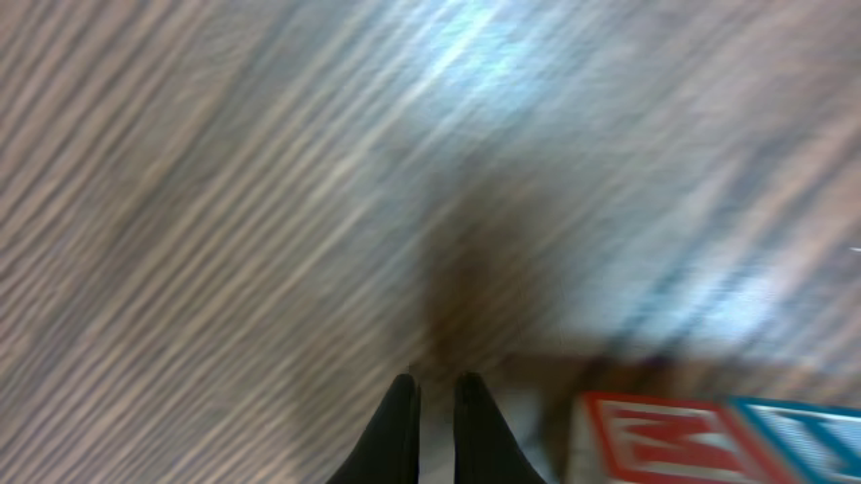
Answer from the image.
Prompt: Which way should the end effector shift to line up with the blue-lettered block, left or right?
Response: right

Prompt: What's the z-distance of the blue-lettered block from the camera? A rough figure will do.
Response: about 86 millimetres

